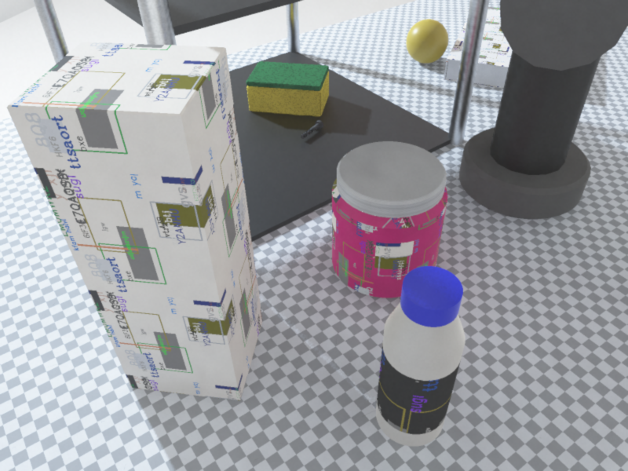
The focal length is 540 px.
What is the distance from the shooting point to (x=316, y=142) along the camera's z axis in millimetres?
589

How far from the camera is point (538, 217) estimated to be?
48.7cm

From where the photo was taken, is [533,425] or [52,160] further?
[533,425]

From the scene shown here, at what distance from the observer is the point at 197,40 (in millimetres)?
2752

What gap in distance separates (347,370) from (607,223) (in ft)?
0.938

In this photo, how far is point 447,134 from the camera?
1.953 feet

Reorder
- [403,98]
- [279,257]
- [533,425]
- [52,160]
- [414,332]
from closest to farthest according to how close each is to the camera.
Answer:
[52,160], [414,332], [533,425], [279,257], [403,98]

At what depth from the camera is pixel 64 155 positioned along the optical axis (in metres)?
0.241

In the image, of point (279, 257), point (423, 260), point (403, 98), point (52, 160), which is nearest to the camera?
point (52, 160)

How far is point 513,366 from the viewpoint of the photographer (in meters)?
0.376

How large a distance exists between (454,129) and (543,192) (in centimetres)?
14.1

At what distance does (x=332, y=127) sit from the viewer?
61.2cm

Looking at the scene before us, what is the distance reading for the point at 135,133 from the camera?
22.7cm

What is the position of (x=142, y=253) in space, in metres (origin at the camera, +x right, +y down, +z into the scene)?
(-0.088, 0.009, 0.277)

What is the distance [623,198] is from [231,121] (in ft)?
1.333

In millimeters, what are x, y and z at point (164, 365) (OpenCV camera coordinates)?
(-96, 83, 344)

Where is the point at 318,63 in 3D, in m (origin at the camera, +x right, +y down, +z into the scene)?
(0.006, -0.237, 0.741)

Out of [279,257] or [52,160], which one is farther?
[279,257]

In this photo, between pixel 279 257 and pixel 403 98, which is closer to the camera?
pixel 279 257

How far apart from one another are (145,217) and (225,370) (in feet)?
0.407

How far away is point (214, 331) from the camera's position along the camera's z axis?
31.2cm

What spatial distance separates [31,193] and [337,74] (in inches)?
15.64

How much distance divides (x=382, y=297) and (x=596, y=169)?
293 mm
